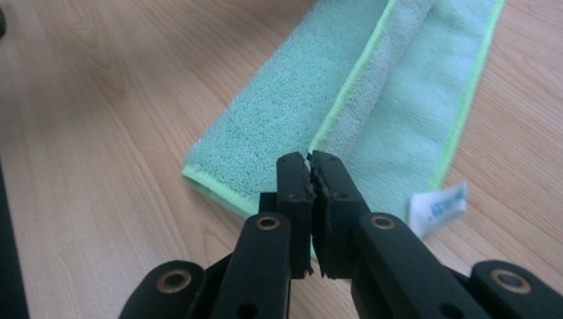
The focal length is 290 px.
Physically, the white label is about 3.2cm in length.
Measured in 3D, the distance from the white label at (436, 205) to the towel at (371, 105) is 6.7cm.
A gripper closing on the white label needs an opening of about 1.8cm.
